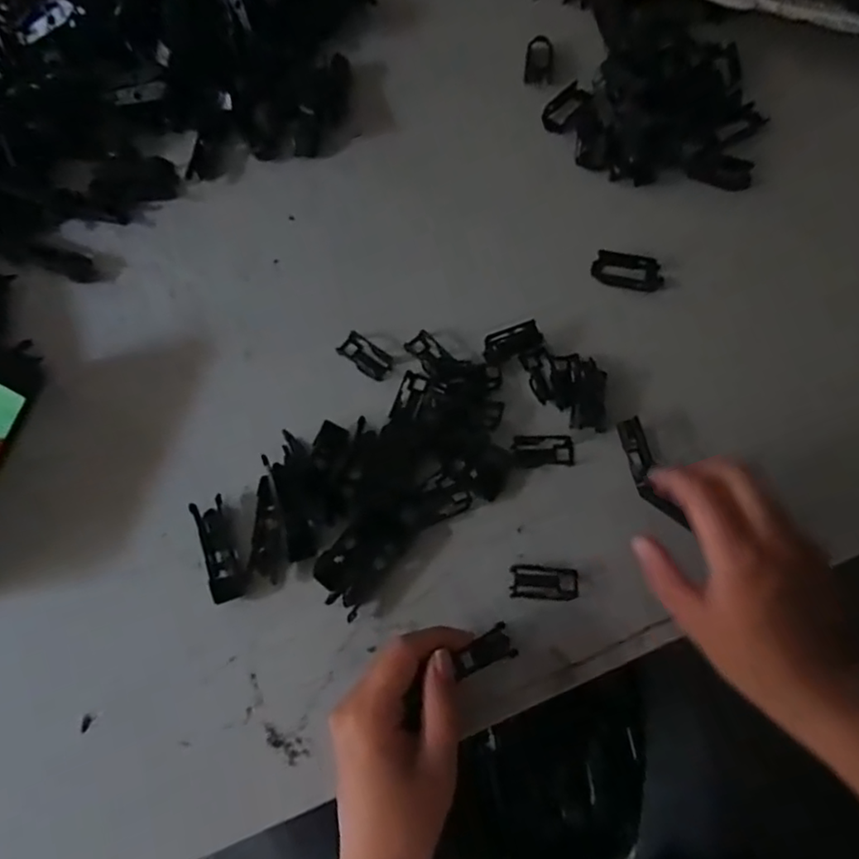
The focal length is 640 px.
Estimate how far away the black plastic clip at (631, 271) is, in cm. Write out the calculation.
Edge pixels: (590, 268), (664, 279)
Real size: about 5.4 cm
Size in the image = sqrt((664 - 590)^2 + (279 - 268)^2) = 75 px
Distance = focal length * real size / size in the image = 640 * 5.4 / 75 = 46.1 cm
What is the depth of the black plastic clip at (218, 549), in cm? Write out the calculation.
Edge pixels: (193, 503), (221, 604)
Real size: about 6.5 cm
Size in the image = sqrt((221 - 193)^2 + (604 - 503)^2) = 105 px
Distance = focal length * real size / size in the image = 640 * 6.5 / 105 = 39.6 cm
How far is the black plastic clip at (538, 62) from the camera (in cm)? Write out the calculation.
Edge pixels: (541, 35), (537, 84)
Real size: about 4.2 cm
Size in the image = sqrt((541 - 537)^2 + (84 - 35)^2) = 49 px
Distance = focal length * real size / size in the image = 640 * 4.2 / 49 = 54.9 cm
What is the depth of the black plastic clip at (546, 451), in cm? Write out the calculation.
Edge pixels: (511, 451), (574, 450)
Real size: about 4.1 cm
Size in the image = sqrt((574 - 511)^2 + (451 - 450)^2) = 63 px
Distance = focal length * real size / size in the image = 640 * 4.1 / 63 = 41.7 cm
